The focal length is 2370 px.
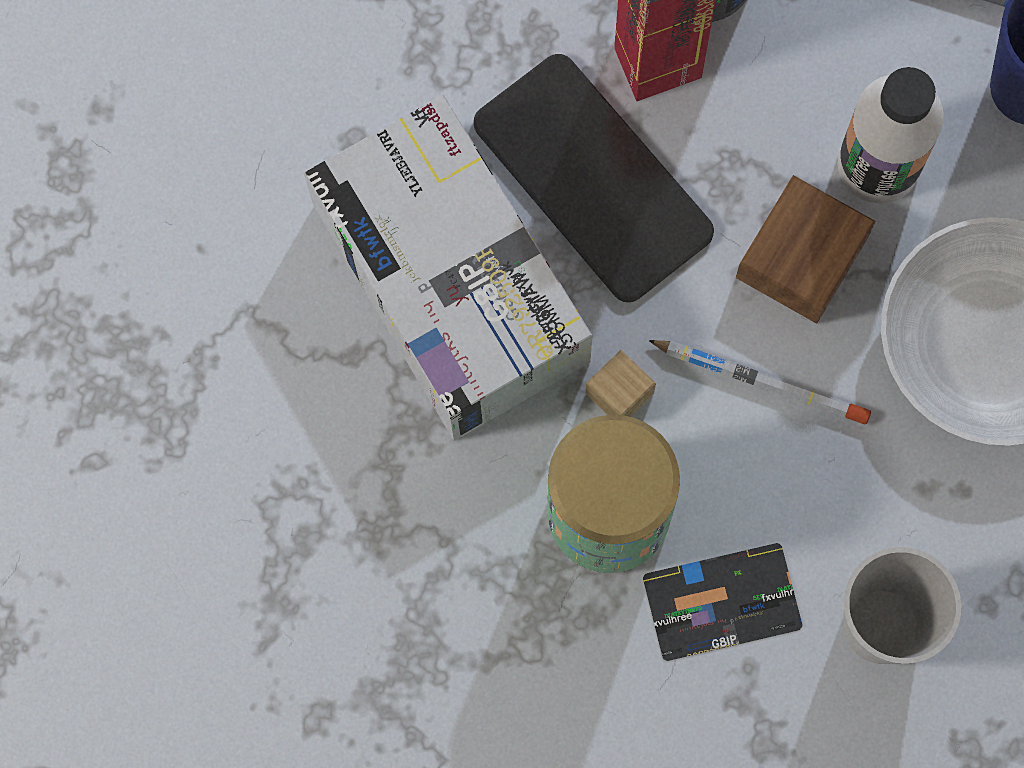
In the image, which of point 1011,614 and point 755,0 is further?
point 755,0

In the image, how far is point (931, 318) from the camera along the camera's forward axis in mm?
1452

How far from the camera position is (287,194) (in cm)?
148.0

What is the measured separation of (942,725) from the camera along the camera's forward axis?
4.585 feet

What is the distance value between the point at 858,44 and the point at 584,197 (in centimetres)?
20.3

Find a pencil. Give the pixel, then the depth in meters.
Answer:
(764, 381), 1.439 meters

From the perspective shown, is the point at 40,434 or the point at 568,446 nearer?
the point at 568,446

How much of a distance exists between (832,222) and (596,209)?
0.146 m

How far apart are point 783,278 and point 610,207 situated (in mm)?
119

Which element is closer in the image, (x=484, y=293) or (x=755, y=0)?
(x=484, y=293)

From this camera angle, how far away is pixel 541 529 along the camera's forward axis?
1.428 metres

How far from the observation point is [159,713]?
140.5 cm

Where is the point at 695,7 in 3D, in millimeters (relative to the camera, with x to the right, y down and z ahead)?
(106, -218, 1372)

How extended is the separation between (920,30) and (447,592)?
18.35 inches

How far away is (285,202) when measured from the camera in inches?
58.24

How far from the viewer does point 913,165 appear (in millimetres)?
1411

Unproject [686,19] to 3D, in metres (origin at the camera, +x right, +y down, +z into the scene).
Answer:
(0.102, -0.213, 1.385)

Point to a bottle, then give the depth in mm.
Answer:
(890, 136), 1379 mm

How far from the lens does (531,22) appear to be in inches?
59.28
